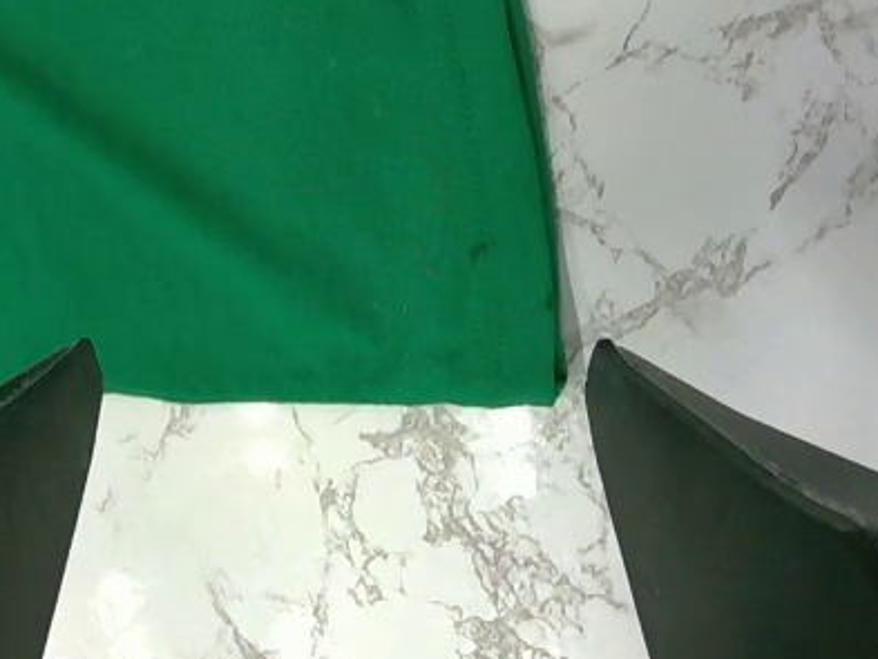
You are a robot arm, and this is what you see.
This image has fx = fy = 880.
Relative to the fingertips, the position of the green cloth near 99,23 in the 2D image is higher.
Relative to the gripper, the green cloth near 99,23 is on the left.
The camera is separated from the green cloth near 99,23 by 27.3 cm.
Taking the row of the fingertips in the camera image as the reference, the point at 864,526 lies below it.
